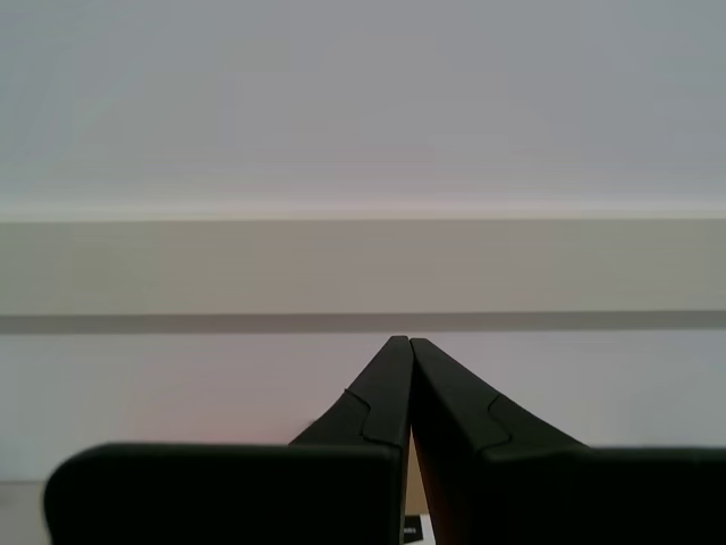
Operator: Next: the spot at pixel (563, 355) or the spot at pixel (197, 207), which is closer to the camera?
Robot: the spot at pixel (197, 207)
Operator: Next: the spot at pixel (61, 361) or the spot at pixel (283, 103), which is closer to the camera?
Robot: the spot at pixel (283, 103)
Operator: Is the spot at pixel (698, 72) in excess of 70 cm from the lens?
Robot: no
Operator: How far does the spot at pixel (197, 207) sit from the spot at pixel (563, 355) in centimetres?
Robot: 44.3 cm
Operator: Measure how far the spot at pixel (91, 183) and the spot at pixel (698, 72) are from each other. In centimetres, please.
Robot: 58.7 cm
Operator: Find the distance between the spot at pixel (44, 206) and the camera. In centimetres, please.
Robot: 45.0 cm
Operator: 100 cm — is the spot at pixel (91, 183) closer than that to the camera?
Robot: yes
